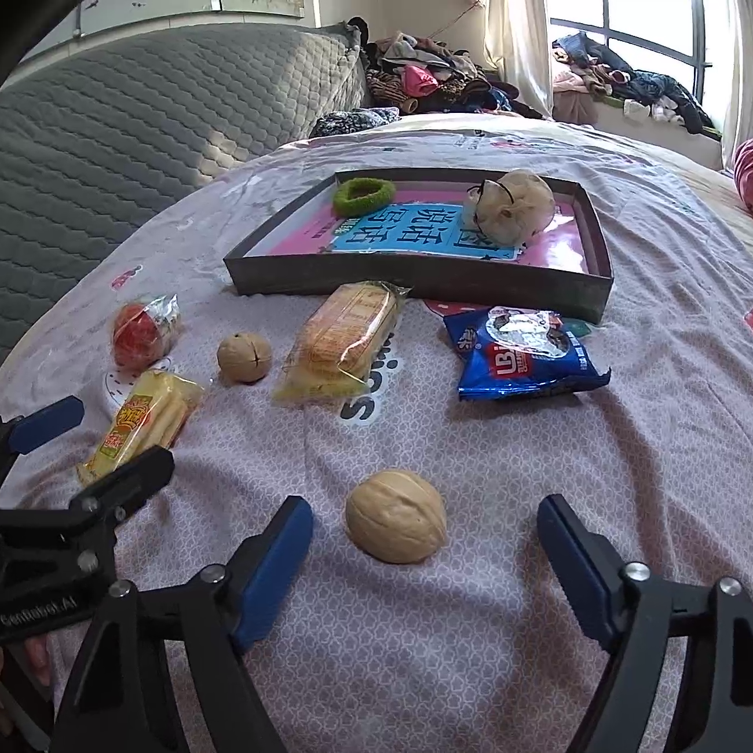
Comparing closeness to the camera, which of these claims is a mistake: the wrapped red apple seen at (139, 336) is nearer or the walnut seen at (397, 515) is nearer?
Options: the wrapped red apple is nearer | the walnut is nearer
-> the wrapped red apple is nearer
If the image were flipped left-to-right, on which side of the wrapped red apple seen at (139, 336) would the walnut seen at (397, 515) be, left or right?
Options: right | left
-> left
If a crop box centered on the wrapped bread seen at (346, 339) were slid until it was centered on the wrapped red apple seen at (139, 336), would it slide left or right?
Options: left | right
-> left
